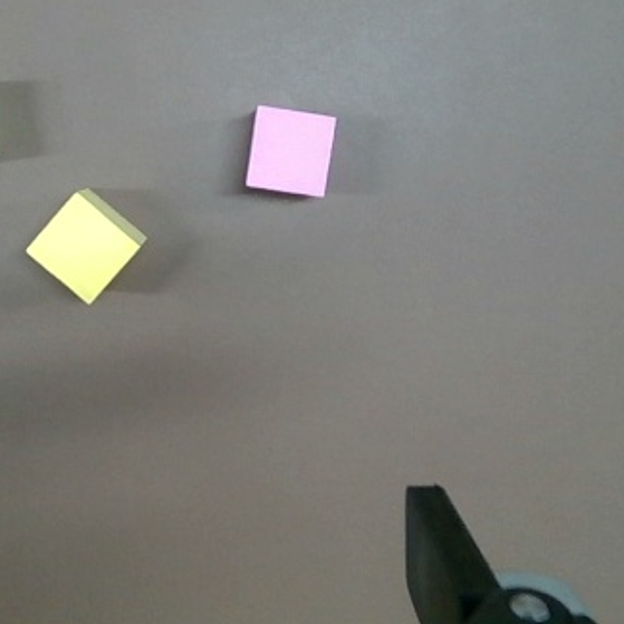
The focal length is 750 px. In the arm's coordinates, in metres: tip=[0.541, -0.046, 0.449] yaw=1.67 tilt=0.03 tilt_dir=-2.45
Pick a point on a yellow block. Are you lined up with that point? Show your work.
Yellow block: at (87, 242)
Going straight down, the gripper lands at: (230, 250)
Gap right in the image ≈ -0.106 m
Gap up in the image ≈ 0.014 m
Image right, in the arm's axes = (cos(yaw), sin(yaw)) = (cos(1.67), sin(1.67)) = (-0.099, 0.995)
Image up, in the arm's axes = (-sin(yaw), cos(yaw)) = (-0.995, -0.099)
Move = gap right * image right + gap up * image up = -0.106 * (-0.099, 0.995) + 0.014 * (-0.995, -0.099) = (-0.003, -0.107) m
Target = tip + move = (0.541, -0.046) + (-0.003, -0.107) = (0.538, -0.153) m
Length of the move = sqrt((-0.003)^2 + (-0.107)^2) = 0.107 m
Lined up (within 0.02 m)? 0.107 >= 0.02, so no
